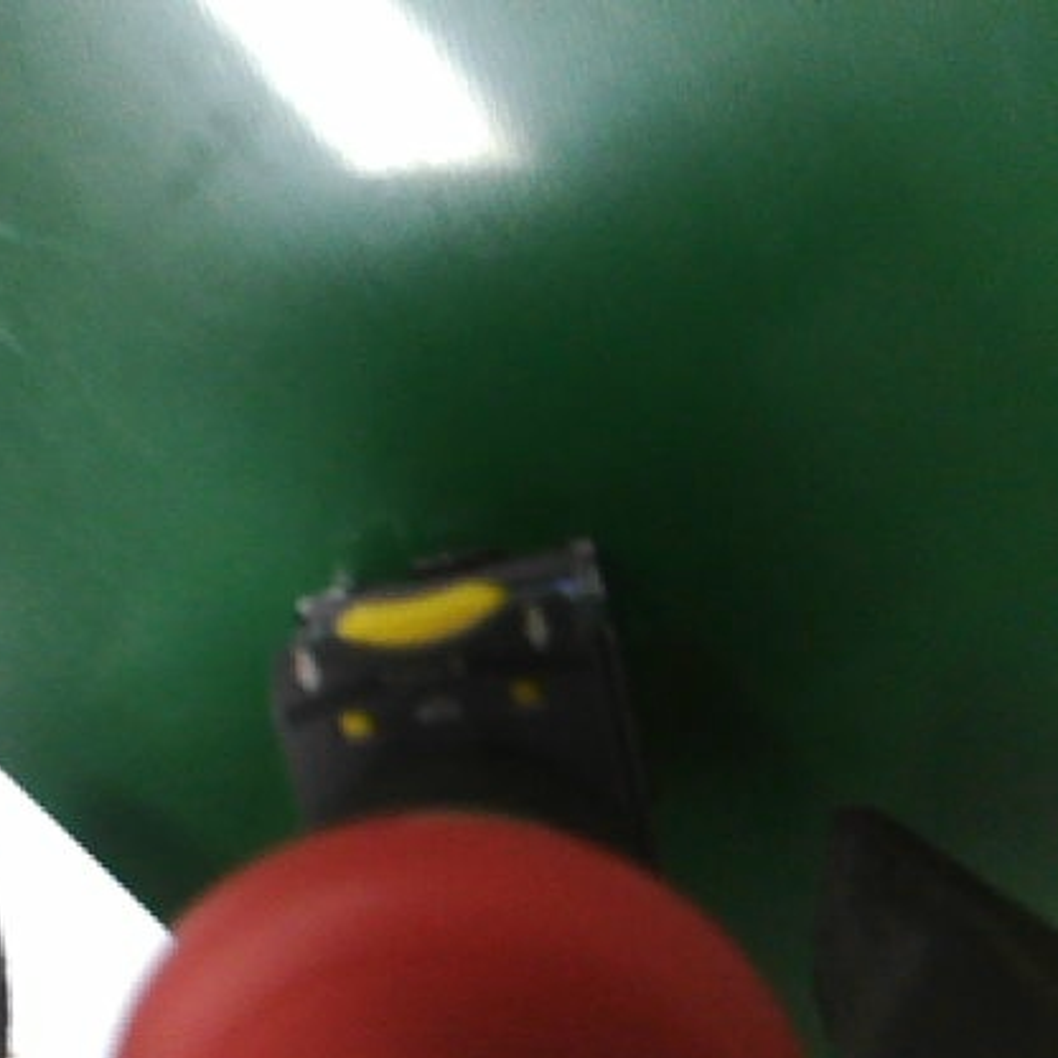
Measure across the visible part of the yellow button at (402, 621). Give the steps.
Physical size ≈ 1.6 cm
Opposite edges: (339, 633), (507, 602)
Apparent size = √((507 − 339)² + (633 − 602)²) = 171 px
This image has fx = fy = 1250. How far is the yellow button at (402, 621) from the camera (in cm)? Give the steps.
Distance from the camera = focal length × physical size ÷ apparent size = 1250 × 1.6 ÷ 171 = 11.7 cm
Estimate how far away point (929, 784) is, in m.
0.134
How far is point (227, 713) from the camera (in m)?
0.140
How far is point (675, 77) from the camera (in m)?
0.120
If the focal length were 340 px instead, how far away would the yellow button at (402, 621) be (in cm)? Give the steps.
Distance from the camera = focal length × physical size ÷ apparent size = 340 × 1.6 ÷ 171 = 3.2 cm
